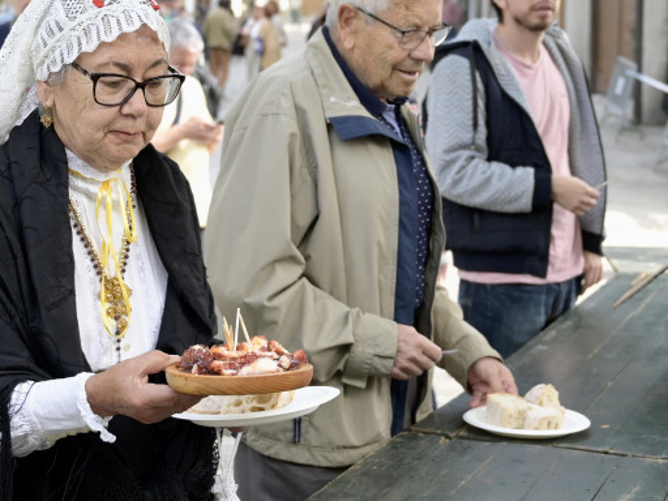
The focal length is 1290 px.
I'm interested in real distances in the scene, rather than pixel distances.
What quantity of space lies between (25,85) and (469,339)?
1.46 m

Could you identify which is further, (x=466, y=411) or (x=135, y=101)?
(x=466, y=411)

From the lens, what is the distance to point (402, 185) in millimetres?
3044

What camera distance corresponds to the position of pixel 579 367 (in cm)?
379

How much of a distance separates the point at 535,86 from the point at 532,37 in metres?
0.17

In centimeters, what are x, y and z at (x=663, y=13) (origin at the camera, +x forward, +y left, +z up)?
(1952, -505, 363)

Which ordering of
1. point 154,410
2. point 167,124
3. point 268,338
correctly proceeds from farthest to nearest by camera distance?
point 167,124
point 268,338
point 154,410

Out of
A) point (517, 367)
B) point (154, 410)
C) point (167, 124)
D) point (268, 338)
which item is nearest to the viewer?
point (154, 410)

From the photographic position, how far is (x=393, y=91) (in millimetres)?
3084

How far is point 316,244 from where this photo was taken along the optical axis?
297cm

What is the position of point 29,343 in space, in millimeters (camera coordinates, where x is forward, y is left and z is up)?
(2174, 509, -156)

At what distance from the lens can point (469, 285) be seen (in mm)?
4381

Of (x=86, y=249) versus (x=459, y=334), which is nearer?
(x=86, y=249)

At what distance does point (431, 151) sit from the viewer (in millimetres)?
4204

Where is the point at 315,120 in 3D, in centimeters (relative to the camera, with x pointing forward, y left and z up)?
(297, 4, 30)

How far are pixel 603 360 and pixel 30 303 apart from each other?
2.18 m

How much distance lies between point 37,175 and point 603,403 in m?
1.79

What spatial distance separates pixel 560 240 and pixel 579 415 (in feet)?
4.04

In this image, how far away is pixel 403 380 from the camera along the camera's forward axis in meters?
3.08

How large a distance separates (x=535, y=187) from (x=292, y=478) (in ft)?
4.87

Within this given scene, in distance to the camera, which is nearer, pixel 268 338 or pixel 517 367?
pixel 268 338

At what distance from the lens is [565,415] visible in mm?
3136

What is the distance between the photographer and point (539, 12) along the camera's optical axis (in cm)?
422
